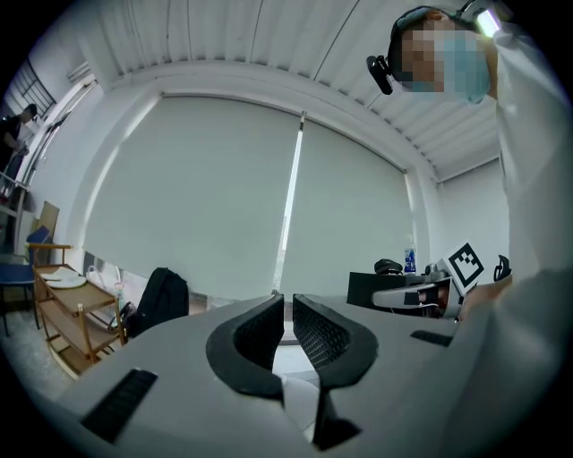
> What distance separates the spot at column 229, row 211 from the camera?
86.6 centimetres.
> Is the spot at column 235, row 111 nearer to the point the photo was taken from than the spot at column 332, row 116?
Yep.
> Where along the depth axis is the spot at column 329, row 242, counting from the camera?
102.9 centimetres.
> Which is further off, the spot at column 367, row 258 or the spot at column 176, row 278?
The spot at column 367, row 258.
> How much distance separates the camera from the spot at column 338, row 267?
100.9 centimetres.
